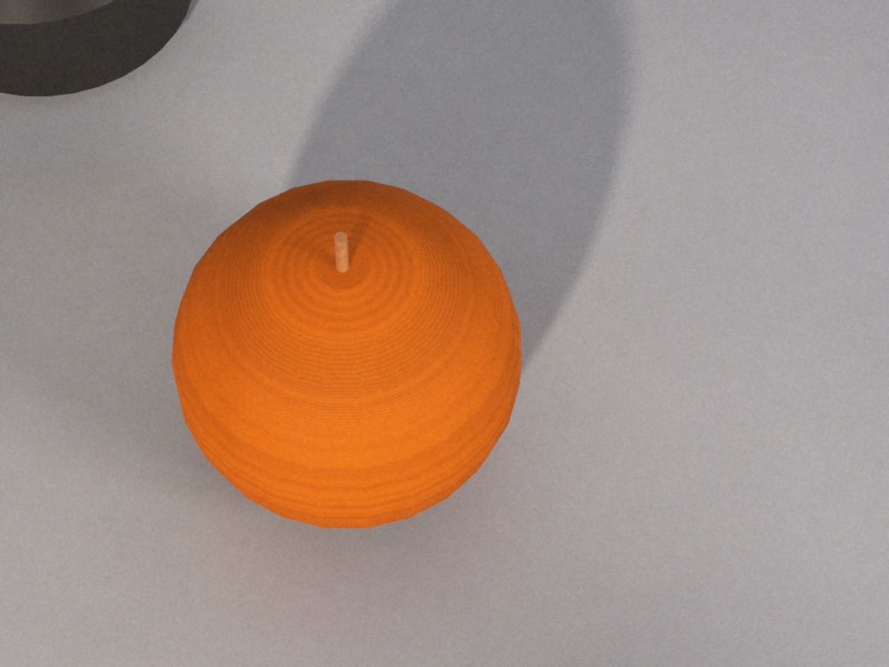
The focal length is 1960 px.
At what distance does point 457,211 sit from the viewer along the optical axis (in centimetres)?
46.4

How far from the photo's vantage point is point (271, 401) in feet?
1.225

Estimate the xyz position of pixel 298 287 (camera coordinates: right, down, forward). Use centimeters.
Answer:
(-2.8, -0.9, 37.5)

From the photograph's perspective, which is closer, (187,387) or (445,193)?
(187,387)

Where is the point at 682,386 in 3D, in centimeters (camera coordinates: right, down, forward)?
(5.3, 1.2, 44.0)

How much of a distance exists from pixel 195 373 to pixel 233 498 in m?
0.049

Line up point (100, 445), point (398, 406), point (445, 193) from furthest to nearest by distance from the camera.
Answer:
1. point (445, 193)
2. point (100, 445)
3. point (398, 406)

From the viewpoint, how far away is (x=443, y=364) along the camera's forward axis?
0.376 meters

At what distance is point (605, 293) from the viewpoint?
452 millimetres

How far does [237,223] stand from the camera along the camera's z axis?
1.295 ft

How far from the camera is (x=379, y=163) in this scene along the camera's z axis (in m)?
0.470

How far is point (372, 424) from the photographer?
0.372 m

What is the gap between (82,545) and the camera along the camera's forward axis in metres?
0.418

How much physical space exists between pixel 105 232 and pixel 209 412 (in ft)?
0.303

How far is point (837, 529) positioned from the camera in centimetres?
42.2

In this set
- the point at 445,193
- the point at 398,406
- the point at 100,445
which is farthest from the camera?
the point at 445,193

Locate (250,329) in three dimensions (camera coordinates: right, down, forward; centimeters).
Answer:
(-3.7, -0.1, 37.5)

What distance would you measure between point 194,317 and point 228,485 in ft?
0.179

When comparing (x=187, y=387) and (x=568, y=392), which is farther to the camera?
(x=568, y=392)

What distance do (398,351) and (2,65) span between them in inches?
5.89

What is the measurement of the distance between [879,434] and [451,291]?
4.46 inches

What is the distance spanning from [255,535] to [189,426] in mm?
34
